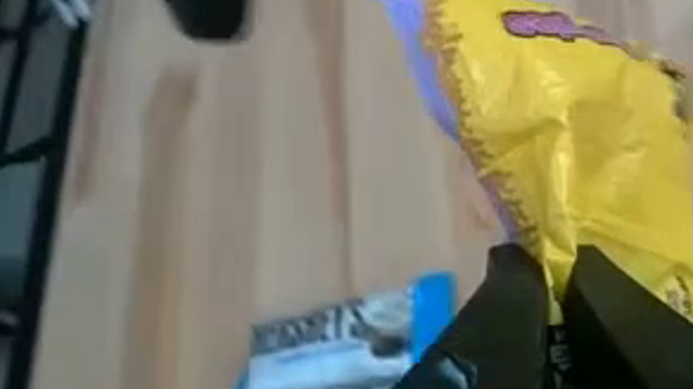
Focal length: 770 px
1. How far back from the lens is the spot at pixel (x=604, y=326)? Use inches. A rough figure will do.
Around 3 inches.
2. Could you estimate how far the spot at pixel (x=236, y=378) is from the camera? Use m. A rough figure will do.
Close to 0.31 meters.
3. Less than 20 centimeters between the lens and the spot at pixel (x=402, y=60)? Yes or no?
no
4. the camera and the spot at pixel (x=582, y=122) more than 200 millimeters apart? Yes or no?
no
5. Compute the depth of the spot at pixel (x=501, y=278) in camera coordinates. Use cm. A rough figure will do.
The spot at pixel (x=501, y=278) sits about 9 centimeters away.
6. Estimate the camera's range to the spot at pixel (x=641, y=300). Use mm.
83 millimeters from the camera.
